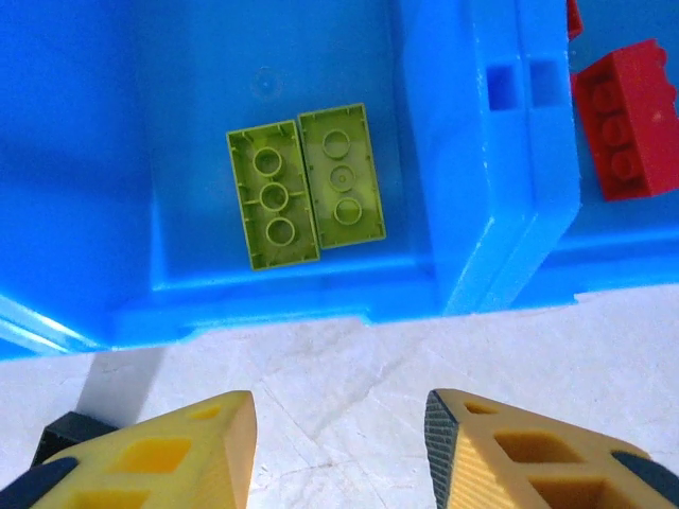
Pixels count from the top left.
Horizontal move in the image needed to bring the blue tray at (123,253) to the lime green brick at (267,163): right.
The blue tray at (123,253) is the target; the vertical direction the lime green brick at (267,163) needs to travel in the image is down.
